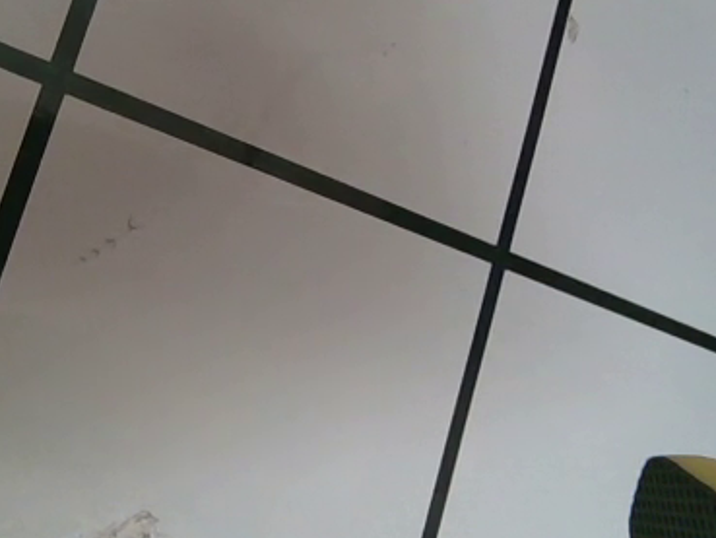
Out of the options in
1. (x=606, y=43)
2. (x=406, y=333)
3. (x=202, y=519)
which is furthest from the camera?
(x=606, y=43)

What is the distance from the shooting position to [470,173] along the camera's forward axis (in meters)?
0.166

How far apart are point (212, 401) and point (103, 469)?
0.022m

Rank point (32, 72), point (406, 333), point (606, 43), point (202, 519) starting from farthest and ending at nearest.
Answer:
1. point (606, 43)
2. point (406, 333)
3. point (202, 519)
4. point (32, 72)

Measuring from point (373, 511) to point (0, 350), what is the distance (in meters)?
0.079

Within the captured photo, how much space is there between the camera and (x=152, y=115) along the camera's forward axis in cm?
12.8

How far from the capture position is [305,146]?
144 mm

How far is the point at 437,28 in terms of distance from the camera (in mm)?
159

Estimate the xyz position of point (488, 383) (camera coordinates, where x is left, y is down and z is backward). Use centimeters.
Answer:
(-2.7, 2.4, -17.1)

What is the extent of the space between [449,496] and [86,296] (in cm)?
8.8

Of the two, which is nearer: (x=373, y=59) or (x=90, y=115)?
(x=90, y=115)

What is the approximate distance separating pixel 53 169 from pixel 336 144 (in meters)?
0.054

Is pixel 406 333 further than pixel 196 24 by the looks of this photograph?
Yes

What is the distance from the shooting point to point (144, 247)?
0.421ft

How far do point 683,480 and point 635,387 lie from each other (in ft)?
0.358

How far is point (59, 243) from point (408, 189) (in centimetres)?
7.0

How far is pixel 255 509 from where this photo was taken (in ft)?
0.469

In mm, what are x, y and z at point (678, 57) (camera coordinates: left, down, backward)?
(-79, -53, -199)

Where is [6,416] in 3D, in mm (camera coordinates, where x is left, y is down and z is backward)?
(56, 24, -118)

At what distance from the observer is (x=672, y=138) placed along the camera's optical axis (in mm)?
199

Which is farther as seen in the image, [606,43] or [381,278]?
[606,43]

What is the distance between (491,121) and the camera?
0.552 feet

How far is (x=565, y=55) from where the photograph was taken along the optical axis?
179 mm
